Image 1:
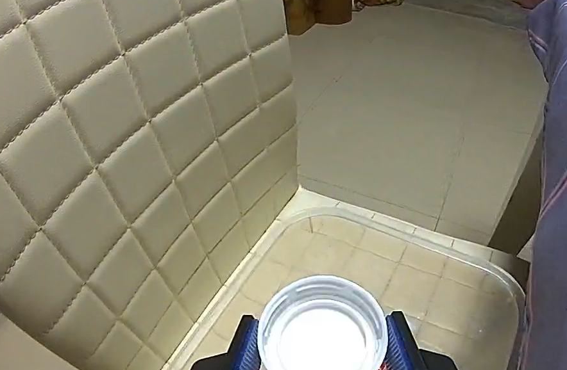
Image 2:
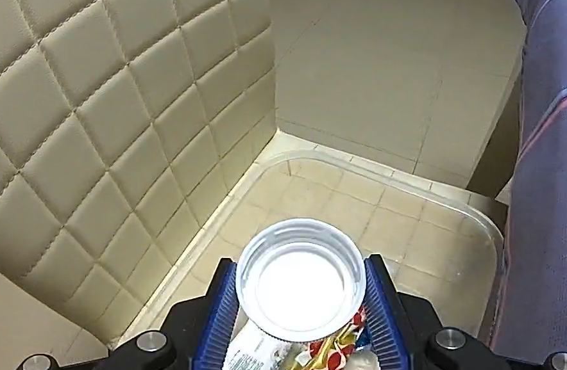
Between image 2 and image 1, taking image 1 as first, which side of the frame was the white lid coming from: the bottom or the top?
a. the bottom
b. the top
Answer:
a. the bottom
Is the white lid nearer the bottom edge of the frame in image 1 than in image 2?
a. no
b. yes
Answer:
b. yes
